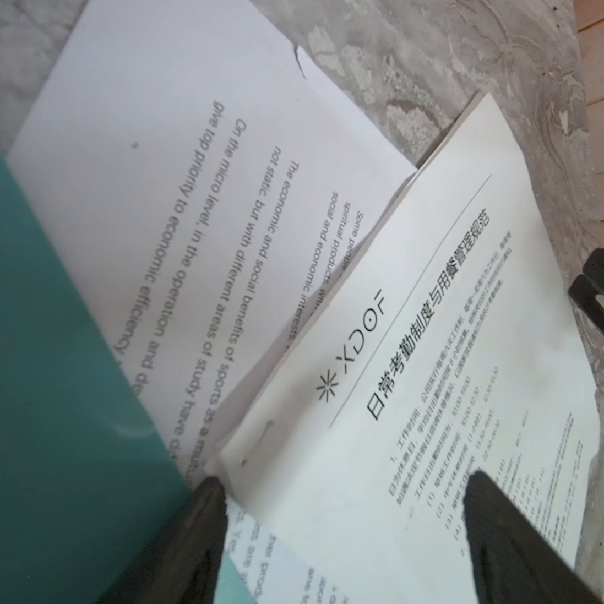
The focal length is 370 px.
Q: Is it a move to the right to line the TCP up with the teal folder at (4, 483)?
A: no
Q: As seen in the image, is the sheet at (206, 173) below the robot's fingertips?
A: no
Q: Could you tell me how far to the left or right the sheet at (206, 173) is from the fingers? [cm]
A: left by 3.5 centimeters
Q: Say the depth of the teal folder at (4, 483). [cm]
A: 7.0 centimeters
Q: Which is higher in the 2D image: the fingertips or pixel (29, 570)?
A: the fingertips
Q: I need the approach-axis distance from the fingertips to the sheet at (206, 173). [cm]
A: 3.9 centimeters
